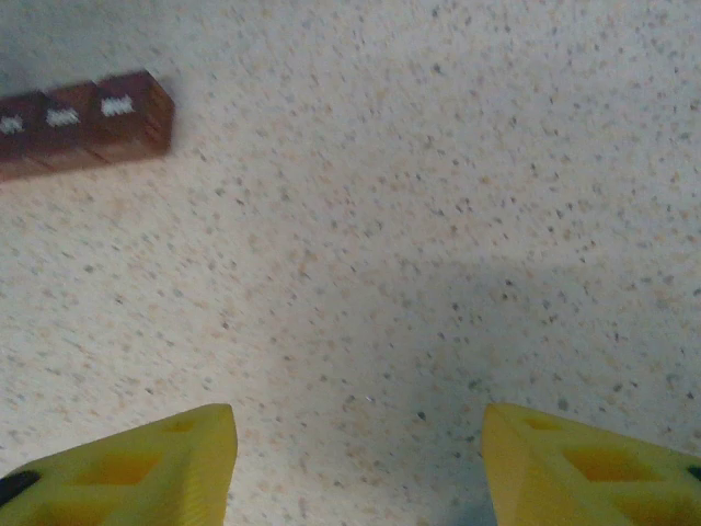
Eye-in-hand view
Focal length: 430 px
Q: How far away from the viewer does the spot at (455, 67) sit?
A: 7.3 inches
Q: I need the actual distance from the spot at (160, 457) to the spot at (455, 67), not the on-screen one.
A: 7.2 inches
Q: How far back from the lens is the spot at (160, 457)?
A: 2.7 inches
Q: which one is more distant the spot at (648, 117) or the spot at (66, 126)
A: the spot at (66, 126)
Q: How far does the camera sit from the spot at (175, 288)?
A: 7.2 inches
